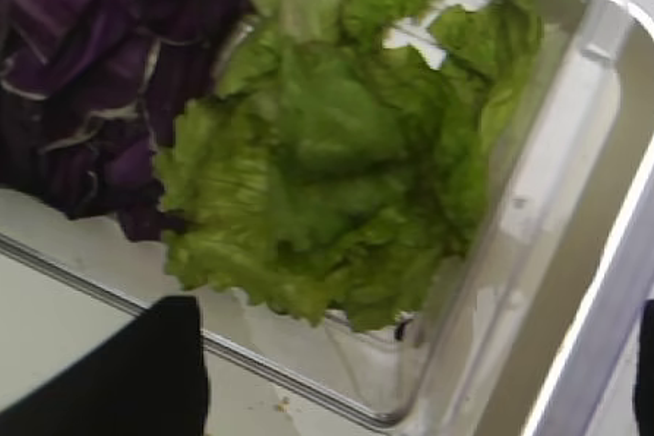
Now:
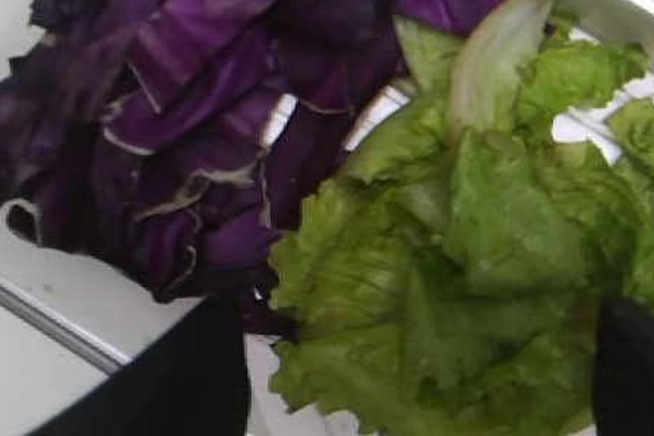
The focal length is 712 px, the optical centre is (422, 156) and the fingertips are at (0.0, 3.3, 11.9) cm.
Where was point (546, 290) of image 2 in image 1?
[375, 164]
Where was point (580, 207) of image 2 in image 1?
[406, 98]
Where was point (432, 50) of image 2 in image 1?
out of view
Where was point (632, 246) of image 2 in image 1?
[441, 120]
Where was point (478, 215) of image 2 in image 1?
[303, 106]
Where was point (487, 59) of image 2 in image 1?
out of view
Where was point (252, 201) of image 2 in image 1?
[140, 132]
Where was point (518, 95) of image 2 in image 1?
[341, 12]
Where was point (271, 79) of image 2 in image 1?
[139, 27]
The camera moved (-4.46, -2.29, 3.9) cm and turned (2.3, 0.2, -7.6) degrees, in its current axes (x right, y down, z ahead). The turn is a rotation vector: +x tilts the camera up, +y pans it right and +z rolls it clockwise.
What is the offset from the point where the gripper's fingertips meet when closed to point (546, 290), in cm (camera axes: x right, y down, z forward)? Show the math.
In image 1: (375, 164)
Lens distortion: small
Without the rotation = (375, 164) rotated by (-2.3, -0.2, 7.6) degrees = (370, 186)
Parallax in x = 370 - 546 = -176 px
Pixels from centre = 370 - 422 = -52 px
Depth = (focal length * move right - pixels from centre * move ahead) / parallax = (712 * (-4.46) - (-52) * 3.9) / (-176) = (-3175.52 - (-202.8)) / (-176) = -2972.72 / (-176) = 16.9 cm
Right of the camera = (x - centre x) * depth / focal length = (546 - 422) * 16.9 / 712 = 2.9 cm
Down from the camera = (y - centre y) * depth / focal length = (290 - 156) * 16.9 / 712 = 3.2 cm
From the fingertips = (right, down, depth) - fingertips = (2.9, 3.2, 16.9) - (0.0, 3.3, 11.9) = (2.9, -0.1, 5.0) cm
Between the fingers? no
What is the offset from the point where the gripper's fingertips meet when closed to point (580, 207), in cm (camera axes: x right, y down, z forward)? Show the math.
In image 1: (406, 98)
Lens distortion: small
Without the rotation = (406, 98) rotated by (-2.3, -0.2, 7.6) degrees = (409, 125)
Parallax in x = 409 - 580 = -171 px
Pixels from centre = 409 - 422 = -13 px
Depth = (focal length * move right - pixels from centre * move ahead) / parallax = (712 * (-4.46) - (-13) * 3.9) / (-171) = (-3175.52 - (-50.7)) / (-171) = -3124.82 / (-171) = 18.3 cm
Right of the camera = (x - centre x) * depth / focal length = (580 - 422) * 18.3 / 712 = 4.1 cm
Down from the camera = (y - centre y) * depth / focal length = (207 - 156) * 18.3 / 712 = 1.3 cm
From the fingertips = (right, down, depth) - fingertips = (4.1, 1.3, 18.3) - (0.0, 3.3, 11.9) = (4.1, -2.0, 6.4) cm
Between the fingers? no
